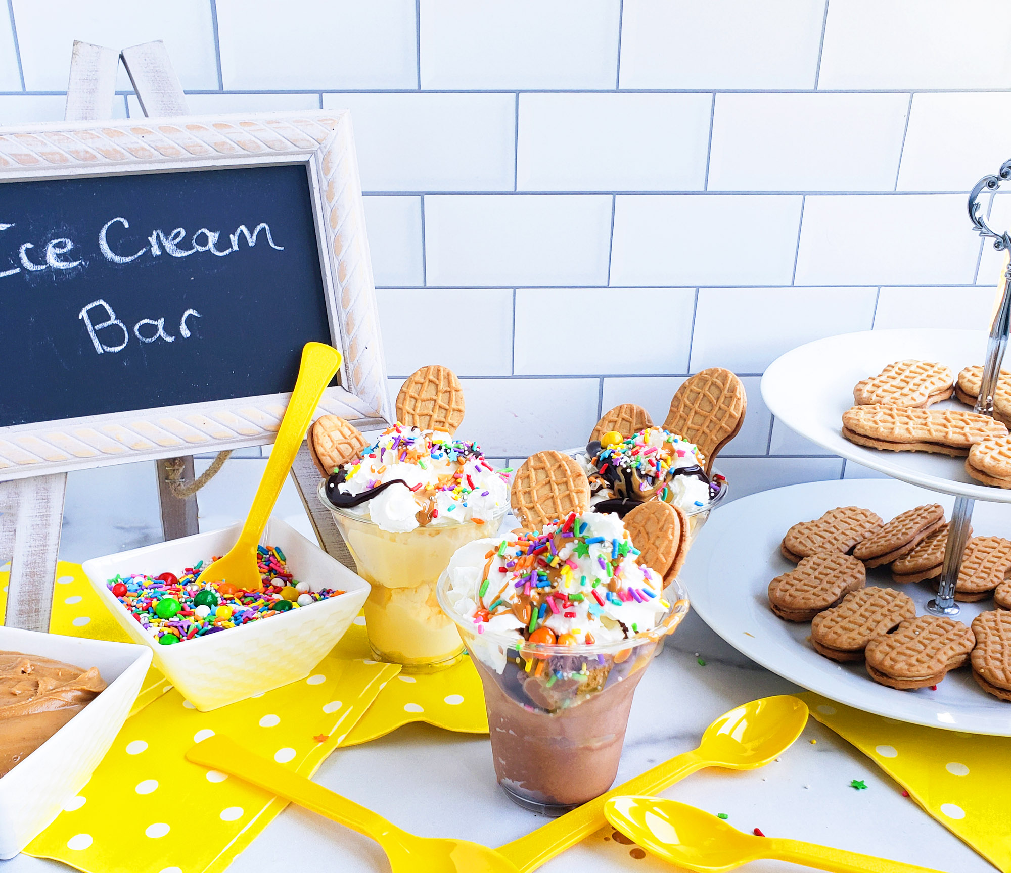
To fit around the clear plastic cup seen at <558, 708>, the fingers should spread 0.100 m.
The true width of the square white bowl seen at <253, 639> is 0.117 m.
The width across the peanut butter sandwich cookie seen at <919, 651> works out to 0.034 m.
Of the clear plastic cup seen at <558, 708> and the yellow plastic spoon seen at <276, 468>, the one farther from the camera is the yellow plastic spoon.
